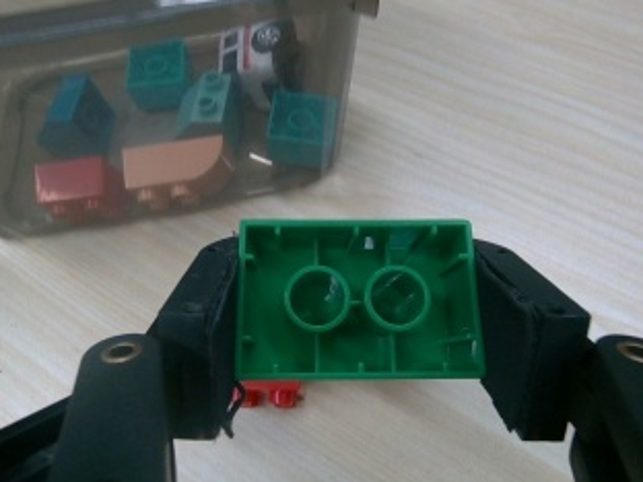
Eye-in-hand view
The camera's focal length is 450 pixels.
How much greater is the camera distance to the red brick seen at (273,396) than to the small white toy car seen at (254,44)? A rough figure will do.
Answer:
~4 centimetres
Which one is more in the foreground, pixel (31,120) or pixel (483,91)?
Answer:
pixel (31,120)
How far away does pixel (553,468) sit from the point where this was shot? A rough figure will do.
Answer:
~18 centimetres
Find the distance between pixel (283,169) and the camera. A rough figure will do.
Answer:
~22 centimetres
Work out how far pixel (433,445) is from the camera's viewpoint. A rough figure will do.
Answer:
~19 centimetres
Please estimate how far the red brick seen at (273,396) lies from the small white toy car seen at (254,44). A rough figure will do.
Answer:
~13 centimetres
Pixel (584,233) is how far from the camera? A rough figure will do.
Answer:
~22 centimetres
